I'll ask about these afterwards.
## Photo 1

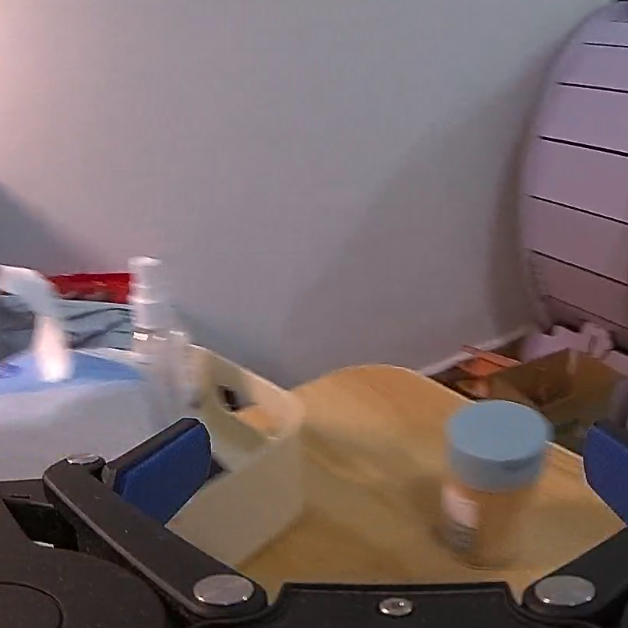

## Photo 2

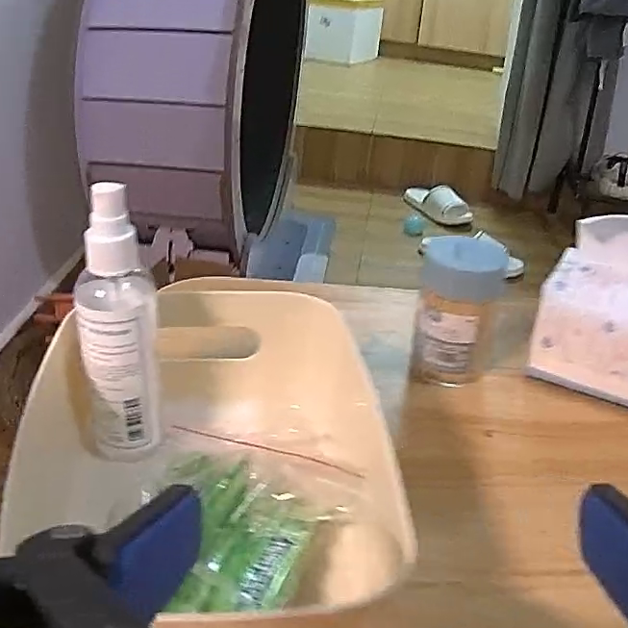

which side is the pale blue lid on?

right

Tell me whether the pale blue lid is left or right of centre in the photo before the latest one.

right

